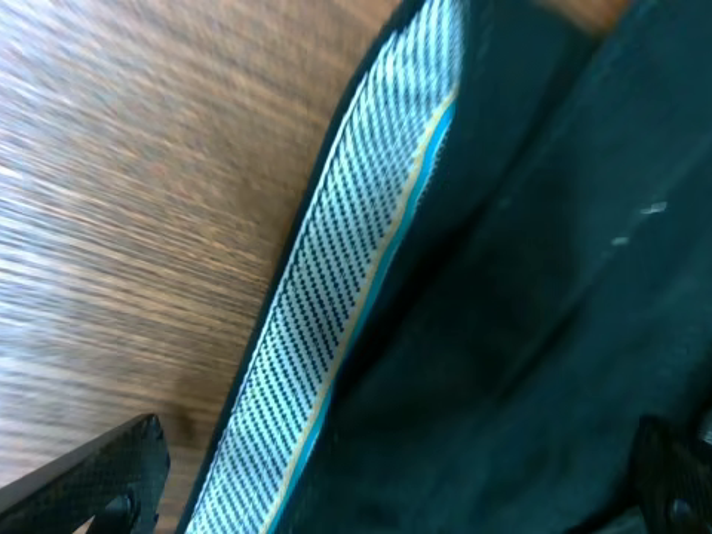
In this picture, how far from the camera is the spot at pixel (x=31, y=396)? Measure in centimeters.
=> approx. 10.0 cm
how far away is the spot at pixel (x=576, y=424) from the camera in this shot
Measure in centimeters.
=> approx. 12.9 cm
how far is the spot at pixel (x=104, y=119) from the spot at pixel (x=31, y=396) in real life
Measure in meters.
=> approx. 0.056 m
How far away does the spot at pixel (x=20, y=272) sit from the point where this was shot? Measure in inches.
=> approx. 3.6 in
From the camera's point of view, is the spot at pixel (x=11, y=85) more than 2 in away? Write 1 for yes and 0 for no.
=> 1
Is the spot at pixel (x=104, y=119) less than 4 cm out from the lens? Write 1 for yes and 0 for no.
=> 0
